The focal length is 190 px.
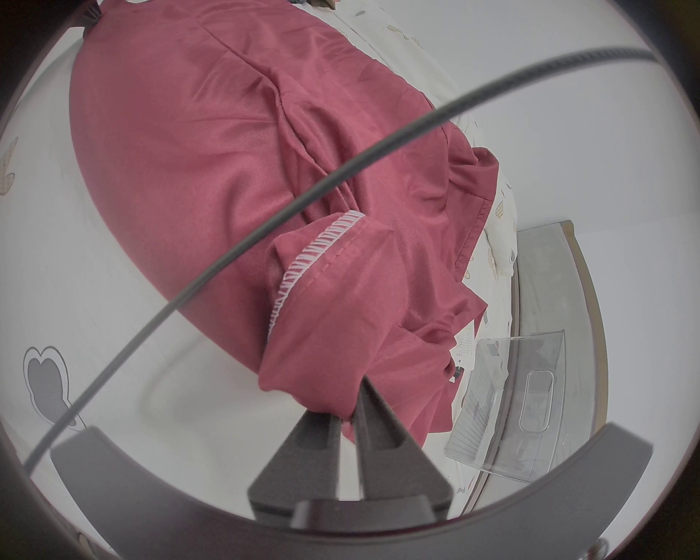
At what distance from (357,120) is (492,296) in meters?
0.472

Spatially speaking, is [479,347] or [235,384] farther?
[479,347]

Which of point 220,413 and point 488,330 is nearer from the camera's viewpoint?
point 220,413

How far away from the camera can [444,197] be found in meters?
0.221

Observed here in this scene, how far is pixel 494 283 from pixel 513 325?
1.288 feet

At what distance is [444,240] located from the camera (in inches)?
8.46

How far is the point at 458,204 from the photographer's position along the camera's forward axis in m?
0.238

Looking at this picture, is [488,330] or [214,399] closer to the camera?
[214,399]

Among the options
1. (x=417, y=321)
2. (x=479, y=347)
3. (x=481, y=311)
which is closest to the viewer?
(x=417, y=321)

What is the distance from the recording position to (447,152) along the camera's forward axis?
19.4cm

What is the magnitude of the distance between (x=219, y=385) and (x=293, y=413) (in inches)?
1.67

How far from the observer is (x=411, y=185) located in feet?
0.622

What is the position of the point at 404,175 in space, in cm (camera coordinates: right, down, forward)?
(5.9, -11.3, 18.3)

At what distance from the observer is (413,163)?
186mm

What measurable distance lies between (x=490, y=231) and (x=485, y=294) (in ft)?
0.623

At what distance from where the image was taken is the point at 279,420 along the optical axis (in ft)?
0.270

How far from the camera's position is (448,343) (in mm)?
131

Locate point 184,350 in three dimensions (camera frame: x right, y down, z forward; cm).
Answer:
(-7.1, 3.0, 6.2)

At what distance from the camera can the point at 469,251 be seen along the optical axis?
24.3 centimetres

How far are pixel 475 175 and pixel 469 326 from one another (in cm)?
20.2

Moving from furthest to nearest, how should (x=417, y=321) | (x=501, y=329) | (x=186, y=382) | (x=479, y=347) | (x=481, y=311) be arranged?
(x=501, y=329), (x=479, y=347), (x=481, y=311), (x=417, y=321), (x=186, y=382)

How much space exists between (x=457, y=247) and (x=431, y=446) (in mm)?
265

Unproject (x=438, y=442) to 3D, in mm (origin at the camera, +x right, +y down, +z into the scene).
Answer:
(115, 207, 181)
